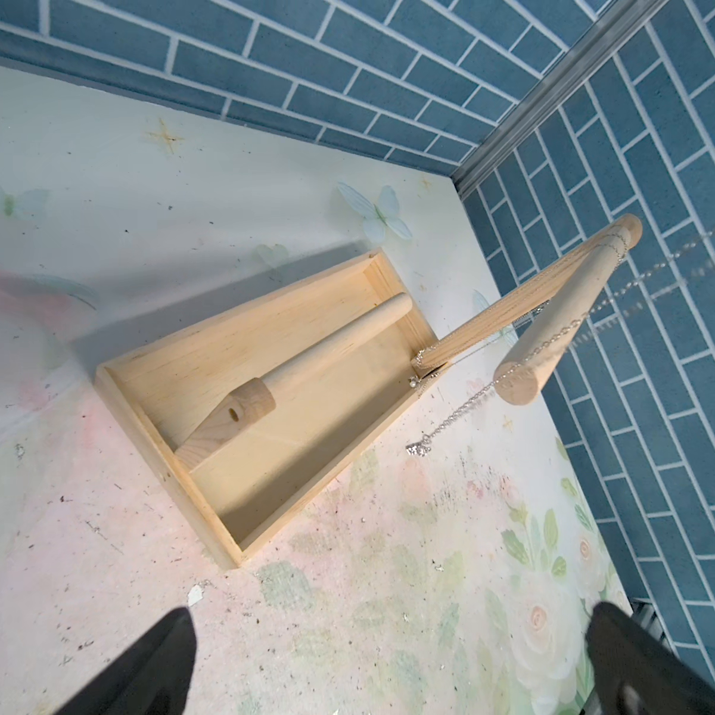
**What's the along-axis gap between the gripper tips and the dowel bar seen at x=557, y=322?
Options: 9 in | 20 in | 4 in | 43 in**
4 in

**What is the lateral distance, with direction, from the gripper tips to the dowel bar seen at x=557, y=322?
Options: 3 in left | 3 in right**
3 in right

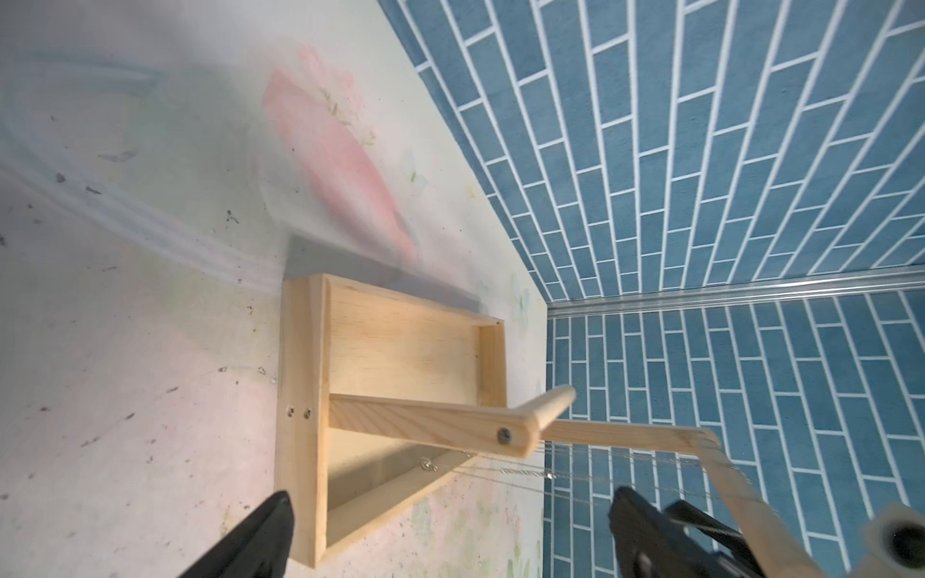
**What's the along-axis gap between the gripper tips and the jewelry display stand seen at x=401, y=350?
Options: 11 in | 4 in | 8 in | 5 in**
8 in

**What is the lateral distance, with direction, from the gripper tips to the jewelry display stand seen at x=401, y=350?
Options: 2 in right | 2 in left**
2 in left

